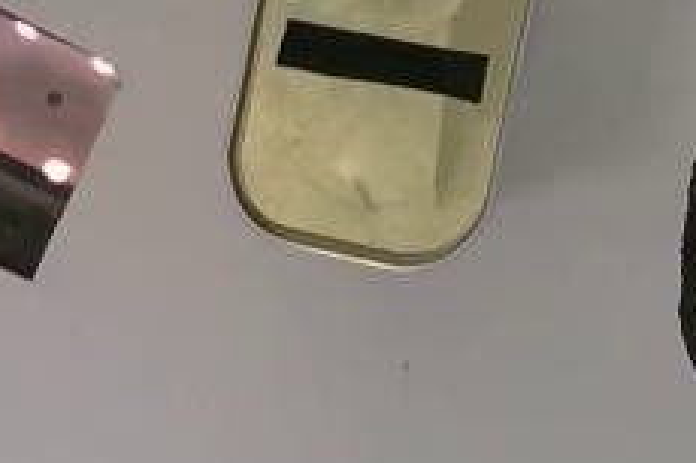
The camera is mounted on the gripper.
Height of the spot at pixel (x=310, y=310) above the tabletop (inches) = 0.0
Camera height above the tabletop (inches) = 11.5
